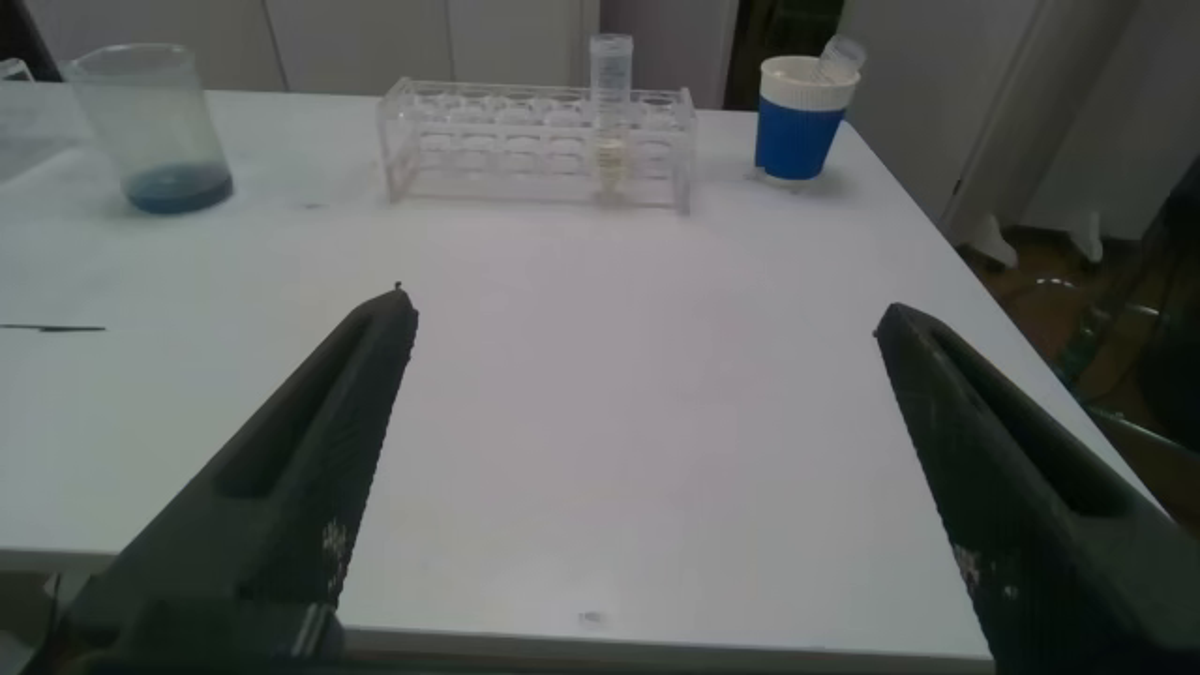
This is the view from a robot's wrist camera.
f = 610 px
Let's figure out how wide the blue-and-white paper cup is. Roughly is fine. Roughly 6 centimeters.
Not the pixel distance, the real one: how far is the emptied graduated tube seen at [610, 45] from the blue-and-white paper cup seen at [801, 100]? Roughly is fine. Roughly 16 centimeters.
